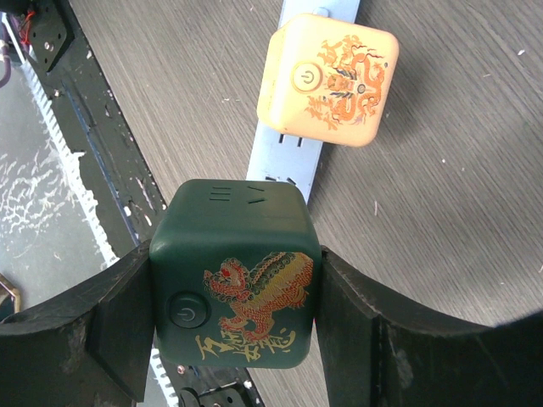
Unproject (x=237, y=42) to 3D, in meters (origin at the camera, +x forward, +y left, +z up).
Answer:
(0.294, 0.027, 0.129)

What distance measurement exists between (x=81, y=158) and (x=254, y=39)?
0.855ft

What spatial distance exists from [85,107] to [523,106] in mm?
406

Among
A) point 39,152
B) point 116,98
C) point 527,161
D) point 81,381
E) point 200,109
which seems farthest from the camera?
point 39,152

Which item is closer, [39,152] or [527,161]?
[527,161]

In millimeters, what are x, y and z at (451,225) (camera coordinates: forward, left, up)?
(232, -110, -13)

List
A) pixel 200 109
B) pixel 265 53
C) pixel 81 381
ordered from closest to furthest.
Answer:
pixel 81 381
pixel 265 53
pixel 200 109

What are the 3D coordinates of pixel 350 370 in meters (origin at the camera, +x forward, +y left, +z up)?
(0.092, -0.020, -0.042)

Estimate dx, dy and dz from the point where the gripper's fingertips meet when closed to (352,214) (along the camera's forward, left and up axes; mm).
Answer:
(115, -71, 12)

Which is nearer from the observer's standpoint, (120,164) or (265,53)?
(265,53)

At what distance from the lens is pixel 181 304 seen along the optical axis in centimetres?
11.7

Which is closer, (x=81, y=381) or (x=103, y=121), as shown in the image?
(x=81, y=381)

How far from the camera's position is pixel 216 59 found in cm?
30.6

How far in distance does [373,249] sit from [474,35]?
0.463ft

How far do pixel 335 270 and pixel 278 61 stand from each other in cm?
11.3

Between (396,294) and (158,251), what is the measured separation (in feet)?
0.230

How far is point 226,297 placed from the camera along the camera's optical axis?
0.118 meters

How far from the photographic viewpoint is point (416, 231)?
0.243 metres

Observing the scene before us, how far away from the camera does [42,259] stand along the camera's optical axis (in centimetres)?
49.4

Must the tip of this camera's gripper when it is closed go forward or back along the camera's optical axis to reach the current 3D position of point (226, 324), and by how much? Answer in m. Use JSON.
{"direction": "back", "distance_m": 0.026}

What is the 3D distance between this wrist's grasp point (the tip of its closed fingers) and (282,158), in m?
0.111

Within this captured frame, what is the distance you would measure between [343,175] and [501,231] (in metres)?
0.100

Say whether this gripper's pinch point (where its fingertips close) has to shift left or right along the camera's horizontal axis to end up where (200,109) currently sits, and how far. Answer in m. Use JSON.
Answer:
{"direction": "left", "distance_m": 0.049}

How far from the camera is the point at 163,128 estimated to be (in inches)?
13.70

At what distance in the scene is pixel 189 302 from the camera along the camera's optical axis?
117 mm

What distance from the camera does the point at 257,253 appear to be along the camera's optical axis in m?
0.115

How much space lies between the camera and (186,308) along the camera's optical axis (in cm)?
11.7
